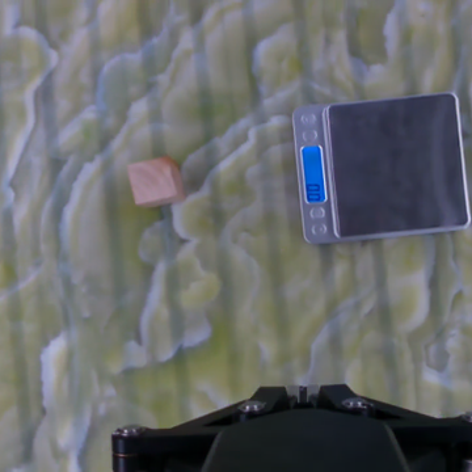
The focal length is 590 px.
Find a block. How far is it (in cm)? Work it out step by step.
Location: (152, 175)
Endpoints: (132, 187), (179, 177)
Apparent span = sqrt((179 - 132)**2 + (187 - 177)**2) = 48 px
Physical span ~ 3.5 cm
Depth = focal length * physical span / apparent span = 590 * 3.5 / 48 = 43.0 cm
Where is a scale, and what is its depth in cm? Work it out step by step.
Location: (379, 146)
Endpoints: (297, 176), (463, 160)
Apparent span = sqrt((463 - 297)**2 + (176 - 160)**2) = 167 px
Physical span ~ 12.6 cm
Depth = focal length * physical span / apparent span = 590 * 12.6 / 167 = 44.5 cm
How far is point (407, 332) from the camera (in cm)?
46.0
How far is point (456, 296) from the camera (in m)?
0.461
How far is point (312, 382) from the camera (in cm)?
45.8
